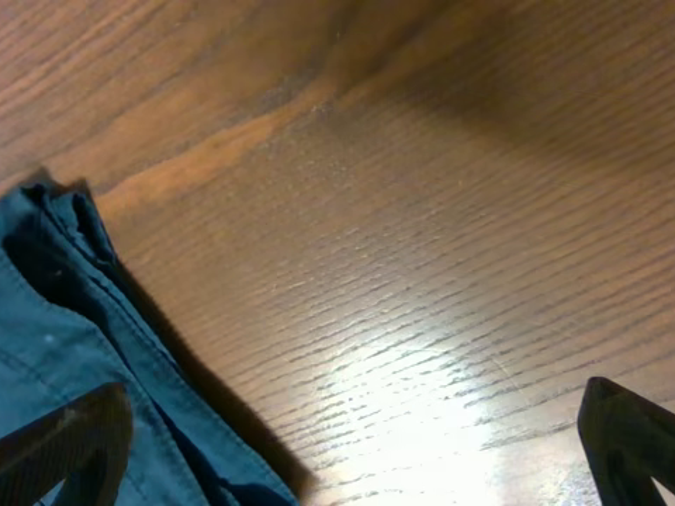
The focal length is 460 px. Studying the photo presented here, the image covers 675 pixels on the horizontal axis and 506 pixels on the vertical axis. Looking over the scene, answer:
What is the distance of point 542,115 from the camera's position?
0.573ft

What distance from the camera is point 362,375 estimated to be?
0.688 feet

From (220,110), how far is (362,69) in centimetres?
6.6

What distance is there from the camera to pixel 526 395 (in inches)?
7.62

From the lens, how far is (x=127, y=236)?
0.743 ft

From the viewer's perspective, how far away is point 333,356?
0.693ft

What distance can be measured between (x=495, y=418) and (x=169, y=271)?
166mm

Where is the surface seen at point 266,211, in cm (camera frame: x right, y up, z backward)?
(-3.2, 1.9, -20.8)

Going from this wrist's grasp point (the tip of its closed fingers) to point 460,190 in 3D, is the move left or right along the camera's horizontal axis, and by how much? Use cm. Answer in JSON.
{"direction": "right", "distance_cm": 4.8}

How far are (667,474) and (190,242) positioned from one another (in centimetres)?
19.7

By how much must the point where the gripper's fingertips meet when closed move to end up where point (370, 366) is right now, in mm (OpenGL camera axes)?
(12, -17, -113)

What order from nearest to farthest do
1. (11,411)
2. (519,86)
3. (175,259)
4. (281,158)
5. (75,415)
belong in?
(75,415) < (519,86) < (281,158) < (175,259) < (11,411)

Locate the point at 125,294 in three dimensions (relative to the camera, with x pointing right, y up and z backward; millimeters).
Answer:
(-106, -21, -231)

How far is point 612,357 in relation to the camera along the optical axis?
183 millimetres

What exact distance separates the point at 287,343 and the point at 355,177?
3.29 inches

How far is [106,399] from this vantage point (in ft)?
0.292

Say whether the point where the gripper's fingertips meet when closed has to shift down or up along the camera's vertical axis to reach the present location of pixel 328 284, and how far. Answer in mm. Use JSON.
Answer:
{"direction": "up", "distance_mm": 20}

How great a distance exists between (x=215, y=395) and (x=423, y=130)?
6.34 inches

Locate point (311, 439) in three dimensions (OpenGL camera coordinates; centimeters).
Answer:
(-1.2, -9.0, -22.1)

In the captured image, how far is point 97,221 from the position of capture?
229 mm

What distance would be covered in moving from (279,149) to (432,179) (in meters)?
0.068

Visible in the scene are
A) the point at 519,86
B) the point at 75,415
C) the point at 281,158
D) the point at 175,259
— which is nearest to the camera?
the point at 75,415

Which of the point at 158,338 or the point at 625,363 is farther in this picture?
the point at 158,338

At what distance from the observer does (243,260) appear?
0.702ft

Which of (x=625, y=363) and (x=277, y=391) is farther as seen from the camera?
(x=277, y=391)

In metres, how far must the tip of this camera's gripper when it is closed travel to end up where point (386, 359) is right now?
0.113

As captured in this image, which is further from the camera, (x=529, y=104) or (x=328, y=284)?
(x=328, y=284)
